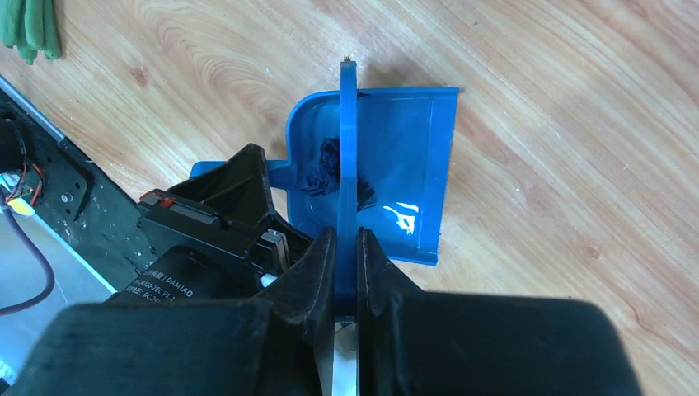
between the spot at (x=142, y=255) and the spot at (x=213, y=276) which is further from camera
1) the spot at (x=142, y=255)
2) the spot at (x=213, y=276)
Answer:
1
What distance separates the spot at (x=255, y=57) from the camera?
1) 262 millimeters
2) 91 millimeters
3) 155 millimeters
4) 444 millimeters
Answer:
1
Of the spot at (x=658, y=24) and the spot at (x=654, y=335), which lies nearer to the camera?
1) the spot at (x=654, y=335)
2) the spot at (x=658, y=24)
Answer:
2
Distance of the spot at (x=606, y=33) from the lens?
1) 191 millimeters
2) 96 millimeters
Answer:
1
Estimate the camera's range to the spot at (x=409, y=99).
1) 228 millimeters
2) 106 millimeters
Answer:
1
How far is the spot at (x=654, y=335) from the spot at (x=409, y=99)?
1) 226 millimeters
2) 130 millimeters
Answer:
1
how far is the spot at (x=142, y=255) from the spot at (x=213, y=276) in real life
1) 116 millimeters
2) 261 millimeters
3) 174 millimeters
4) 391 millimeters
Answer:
2
